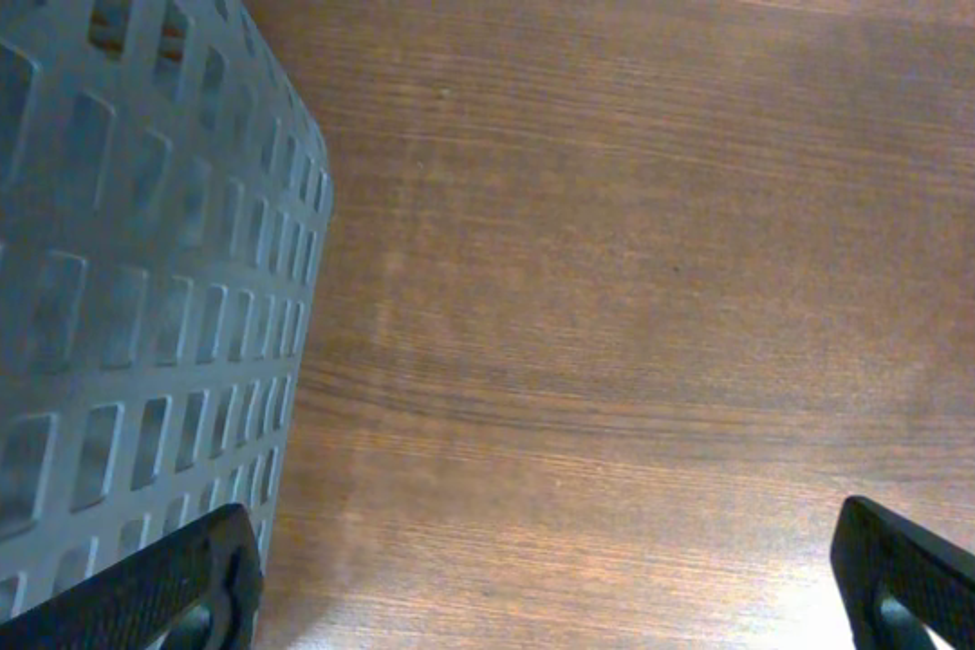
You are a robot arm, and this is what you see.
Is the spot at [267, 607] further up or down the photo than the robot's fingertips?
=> down
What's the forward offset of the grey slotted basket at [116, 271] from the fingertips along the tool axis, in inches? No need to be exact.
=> 3
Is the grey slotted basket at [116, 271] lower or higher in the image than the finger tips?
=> higher
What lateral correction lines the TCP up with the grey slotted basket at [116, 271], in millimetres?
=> left 124
